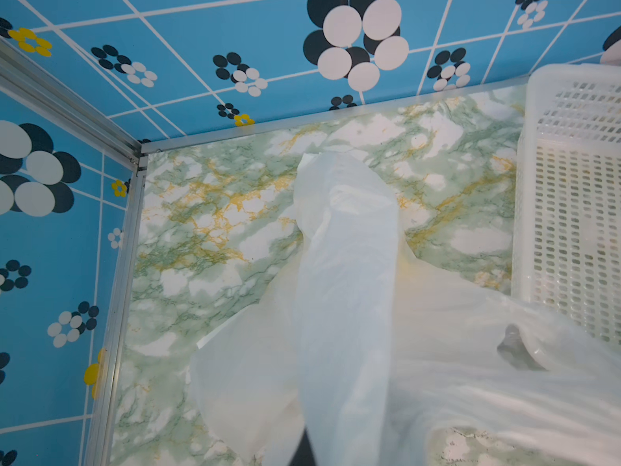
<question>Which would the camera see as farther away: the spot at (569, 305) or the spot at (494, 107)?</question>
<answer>the spot at (494, 107)</answer>
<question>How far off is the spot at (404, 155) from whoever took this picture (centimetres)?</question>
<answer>42.0 centimeters</answer>
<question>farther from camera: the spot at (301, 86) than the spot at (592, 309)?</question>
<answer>yes</answer>
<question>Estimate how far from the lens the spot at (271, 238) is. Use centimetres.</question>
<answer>43.2 centimeters</answer>
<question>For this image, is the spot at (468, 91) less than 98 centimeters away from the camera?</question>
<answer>yes</answer>
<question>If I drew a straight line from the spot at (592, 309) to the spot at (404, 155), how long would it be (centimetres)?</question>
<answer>31.8 centimeters</answer>
